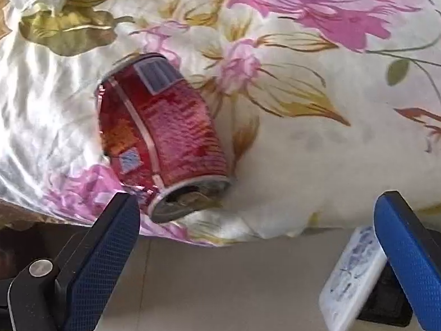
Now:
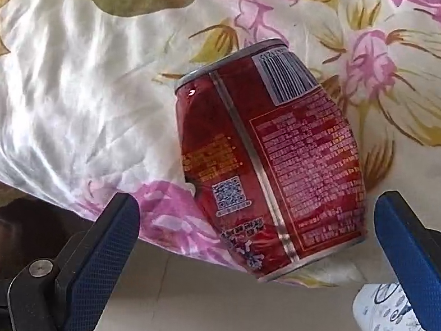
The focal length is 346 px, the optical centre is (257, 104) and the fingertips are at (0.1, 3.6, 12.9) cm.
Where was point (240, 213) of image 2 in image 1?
[135, 169]
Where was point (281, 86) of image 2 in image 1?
[154, 81]
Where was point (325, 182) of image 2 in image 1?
[186, 141]
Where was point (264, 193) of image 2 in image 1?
[150, 154]
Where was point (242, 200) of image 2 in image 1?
[137, 162]
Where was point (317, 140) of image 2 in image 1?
[184, 116]
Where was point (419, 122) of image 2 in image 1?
[279, 100]
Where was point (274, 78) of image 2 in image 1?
[148, 76]
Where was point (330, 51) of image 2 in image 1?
[211, 60]
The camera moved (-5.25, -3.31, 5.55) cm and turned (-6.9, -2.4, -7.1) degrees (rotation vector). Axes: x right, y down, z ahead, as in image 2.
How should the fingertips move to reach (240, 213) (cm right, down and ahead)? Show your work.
Same point in image 1: (135, 169)
Lens distortion: small
With the camera's turn undone = (135, 169) rotated by (6.9, 2.4, 7.1) degrees = (148, 112)
Parallax in y = 112 - 213 = -101 px
Pixels from centre = 112 - 104 = 8 px
Depth = (focal length * move down - pixels from centre * move ahead) / parallax = (346 * (-3.31) - 8 * 5.55) / (-101) = (-1145.26 - 44.4) / (-101) = -1189.66 / (-101) = 11.8 cm
Right of the camera = (x - centre x) * depth / focal length = (240 - 257) * 11.8 / 346 = -0.6 cm
Down from the camera = (y - centre y) * depth / focal length = (213 - 104) * 11.8 / 346 = 3.7 cm
Offset = (right, down, depth) - fingertips = (-0.6, 3.7, 11.8) - (0.1, 3.6, 12.9) = (-0.7, 0.1, -1.1) cm
Between the fingers? yes
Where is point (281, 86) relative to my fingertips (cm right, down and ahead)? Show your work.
Same point in image 1: (154, 81)
Lens distortion: small
With the camera's turn undone = (154, 81) rotated by (6.9, 2.4, 7.1) degrees = (174, 27)
Parallax in x = 174 - 281 = -107 px
Pixels from centre = 174 - 257 = -83 px
Depth = (focal length * move right - pixels from centre * move ahead) / parallax = (346 * (-5.25) - (-83) * 5.55) / (-107) = (-1816.5 - (-460.65)) / (-107) = -1355.85 / (-107) = 12.7 cm
Right of the camera = (x - centre x) * depth / focal length = (281 - 257) * 12.7 / 346 = 0.9 cm
Down from the camera = (y - centre y) * depth / focal length = (86 - 104) * 12.7 / 346 = -0.7 cm
Offset = (right, down, depth) - fingertips = (0.9, -0.7, 12.7) - (0.1, 3.6, 12.9) = (0.8, -4.3, -0.2) cm
Between the fingers? no
